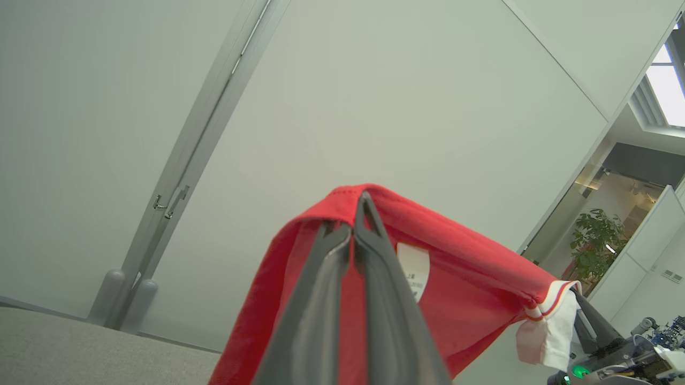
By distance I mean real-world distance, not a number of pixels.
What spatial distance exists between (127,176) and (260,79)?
26.2cm

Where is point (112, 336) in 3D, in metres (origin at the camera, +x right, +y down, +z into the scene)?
(-0.306, 0.200, 0.330)

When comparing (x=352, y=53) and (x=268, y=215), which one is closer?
(x=352, y=53)

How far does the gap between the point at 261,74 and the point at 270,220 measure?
26.4cm

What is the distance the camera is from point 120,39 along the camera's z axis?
0.33 meters

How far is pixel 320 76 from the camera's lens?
0.42 m

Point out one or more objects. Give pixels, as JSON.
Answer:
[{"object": "red shirt", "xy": [470, 278]}]

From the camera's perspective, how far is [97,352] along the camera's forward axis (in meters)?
0.30

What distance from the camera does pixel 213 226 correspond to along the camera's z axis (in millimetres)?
487

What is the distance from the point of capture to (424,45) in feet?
1.53

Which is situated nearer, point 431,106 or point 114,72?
point 114,72

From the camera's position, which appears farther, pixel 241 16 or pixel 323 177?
pixel 323 177

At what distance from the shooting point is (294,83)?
1.356 feet

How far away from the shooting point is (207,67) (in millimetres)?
364

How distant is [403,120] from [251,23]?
0.999 feet

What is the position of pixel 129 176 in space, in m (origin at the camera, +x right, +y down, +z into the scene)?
(-0.340, -0.015, 0.406)

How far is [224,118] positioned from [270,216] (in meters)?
0.20

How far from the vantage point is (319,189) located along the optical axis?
50.8cm
